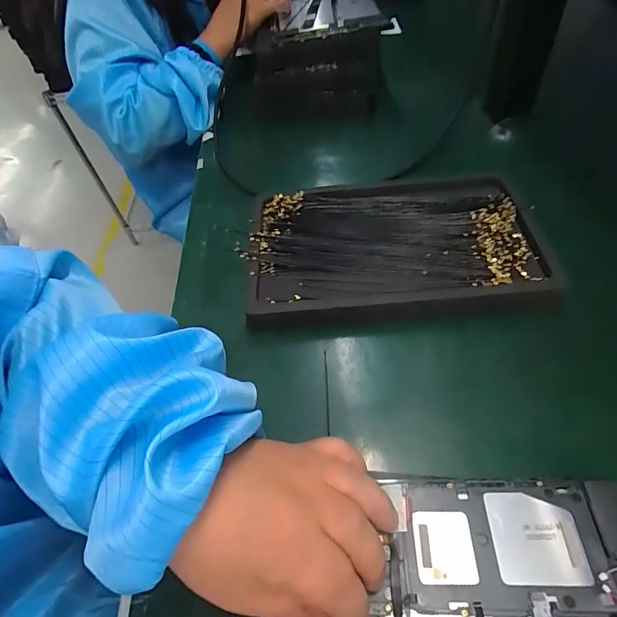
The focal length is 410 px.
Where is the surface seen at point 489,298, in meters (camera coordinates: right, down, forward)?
(0.136, -0.007, 0.311)

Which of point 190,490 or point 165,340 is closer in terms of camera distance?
point 190,490

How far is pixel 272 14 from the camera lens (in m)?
0.566

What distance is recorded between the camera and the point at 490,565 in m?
0.203

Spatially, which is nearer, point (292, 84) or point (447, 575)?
point (447, 575)

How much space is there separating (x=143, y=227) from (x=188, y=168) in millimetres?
911

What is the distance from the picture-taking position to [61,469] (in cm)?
18.5

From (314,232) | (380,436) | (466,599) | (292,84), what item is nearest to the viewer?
(466,599)

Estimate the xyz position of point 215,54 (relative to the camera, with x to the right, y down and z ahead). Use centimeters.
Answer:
(-12.6, -34.3, 55.8)

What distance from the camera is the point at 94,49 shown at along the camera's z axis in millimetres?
544

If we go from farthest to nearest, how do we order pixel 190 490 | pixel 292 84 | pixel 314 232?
pixel 292 84 → pixel 314 232 → pixel 190 490

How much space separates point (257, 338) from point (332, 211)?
5.72 inches

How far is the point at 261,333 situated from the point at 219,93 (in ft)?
1.252

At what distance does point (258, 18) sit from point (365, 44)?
0.574 feet

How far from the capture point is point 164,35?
635 millimetres

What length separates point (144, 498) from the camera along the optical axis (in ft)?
0.510

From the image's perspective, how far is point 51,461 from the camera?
18.5 cm

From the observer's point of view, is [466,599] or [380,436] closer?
[466,599]

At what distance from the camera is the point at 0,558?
206mm

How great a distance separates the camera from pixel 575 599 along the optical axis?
19.0 cm

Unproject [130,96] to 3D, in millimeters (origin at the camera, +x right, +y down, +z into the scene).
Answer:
(-229, -272, 533)

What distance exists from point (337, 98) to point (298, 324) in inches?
13.91
